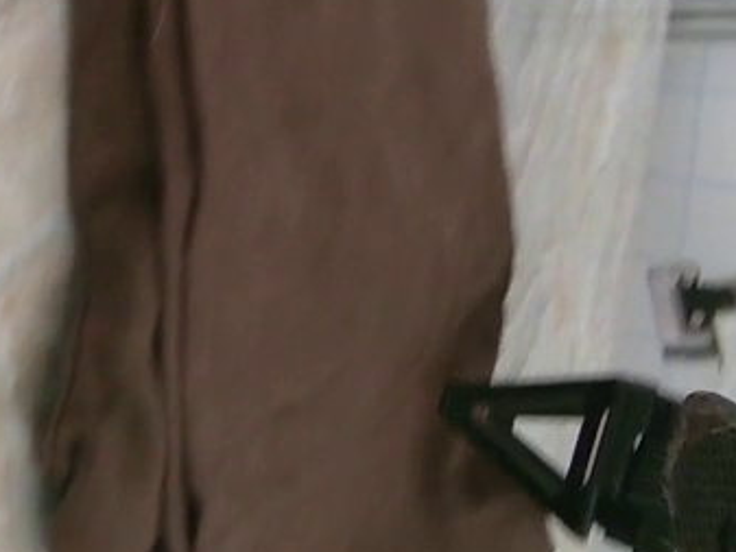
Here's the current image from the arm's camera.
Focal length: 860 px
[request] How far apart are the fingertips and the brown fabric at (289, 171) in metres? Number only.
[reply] 0.180
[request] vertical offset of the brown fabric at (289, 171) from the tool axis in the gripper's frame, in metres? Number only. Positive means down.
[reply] 0.056
